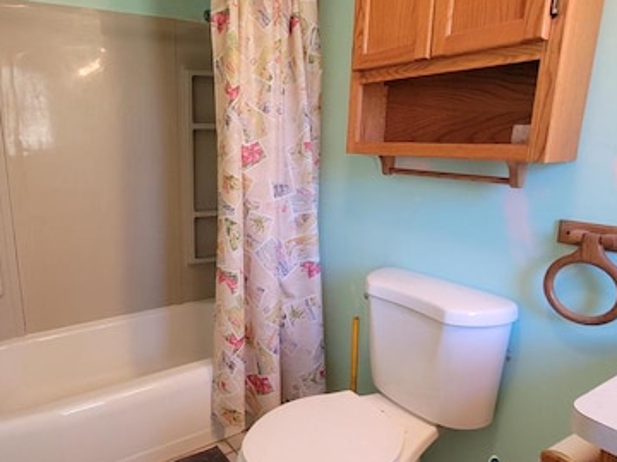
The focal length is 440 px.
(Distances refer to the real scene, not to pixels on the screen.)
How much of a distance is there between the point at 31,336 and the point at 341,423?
1582 mm

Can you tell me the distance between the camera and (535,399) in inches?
54.5

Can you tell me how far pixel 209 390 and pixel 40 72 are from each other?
163cm

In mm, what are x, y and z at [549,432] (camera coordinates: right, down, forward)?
(634, 556, 1366)

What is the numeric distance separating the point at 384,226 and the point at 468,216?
31cm

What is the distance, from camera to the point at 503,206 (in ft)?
4.56

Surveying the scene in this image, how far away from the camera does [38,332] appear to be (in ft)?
6.54

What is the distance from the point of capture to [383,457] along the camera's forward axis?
1219 millimetres

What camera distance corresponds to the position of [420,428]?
1404mm

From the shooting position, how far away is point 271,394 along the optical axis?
1.82 meters

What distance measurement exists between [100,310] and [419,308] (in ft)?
5.39

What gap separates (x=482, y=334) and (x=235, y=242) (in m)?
0.85

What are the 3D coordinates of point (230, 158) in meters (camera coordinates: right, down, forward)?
(-0.30, -0.26, 1.59)

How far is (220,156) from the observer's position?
1.64 meters

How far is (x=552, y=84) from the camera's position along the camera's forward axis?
112 centimetres

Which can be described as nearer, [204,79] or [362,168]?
[362,168]

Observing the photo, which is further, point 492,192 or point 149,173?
point 149,173

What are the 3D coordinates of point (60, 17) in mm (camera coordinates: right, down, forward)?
(-1134, -974, 1862)

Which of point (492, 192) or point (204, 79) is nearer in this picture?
point (492, 192)

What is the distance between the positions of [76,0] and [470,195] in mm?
1865

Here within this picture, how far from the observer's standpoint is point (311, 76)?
1781 mm

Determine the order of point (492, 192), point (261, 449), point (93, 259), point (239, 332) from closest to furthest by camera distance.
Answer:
point (261, 449) < point (492, 192) < point (239, 332) < point (93, 259)

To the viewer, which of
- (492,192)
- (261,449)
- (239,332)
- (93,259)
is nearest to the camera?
(261,449)
